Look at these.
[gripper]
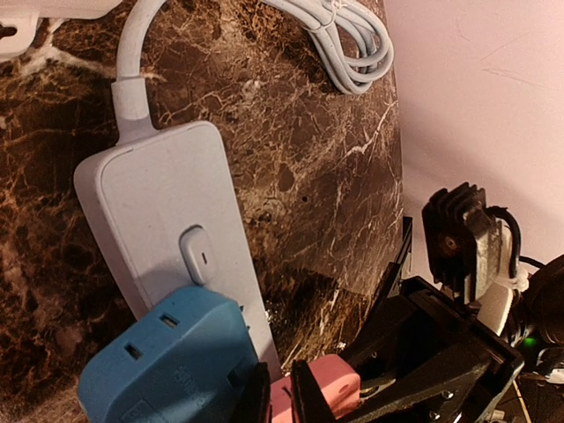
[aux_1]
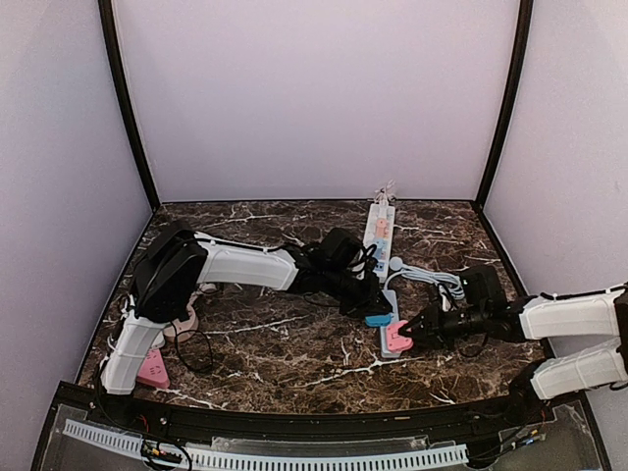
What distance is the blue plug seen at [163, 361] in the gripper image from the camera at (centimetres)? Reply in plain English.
From the lens, the blue plug seen at [163, 361] in the gripper image is about 6.2 centimetres away.
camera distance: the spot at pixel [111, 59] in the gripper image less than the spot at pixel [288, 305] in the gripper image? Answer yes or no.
yes
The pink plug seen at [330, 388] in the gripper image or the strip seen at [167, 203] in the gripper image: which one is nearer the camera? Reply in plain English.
Weighing the pink plug seen at [330, 388] in the gripper image against the strip seen at [167, 203] in the gripper image for camera distance, the nearer is the strip.
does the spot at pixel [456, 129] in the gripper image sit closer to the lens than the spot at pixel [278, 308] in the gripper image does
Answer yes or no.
no
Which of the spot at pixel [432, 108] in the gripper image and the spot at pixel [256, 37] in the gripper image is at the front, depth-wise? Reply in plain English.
Between the spot at pixel [256, 37] in the gripper image and the spot at pixel [432, 108] in the gripper image, the nearer to the camera turns out to be the spot at pixel [256, 37] in the gripper image.
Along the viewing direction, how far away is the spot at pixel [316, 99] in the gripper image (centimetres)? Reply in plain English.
The picture puts the spot at pixel [316, 99] in the gripper image at a depth of 19.1 centimetres.
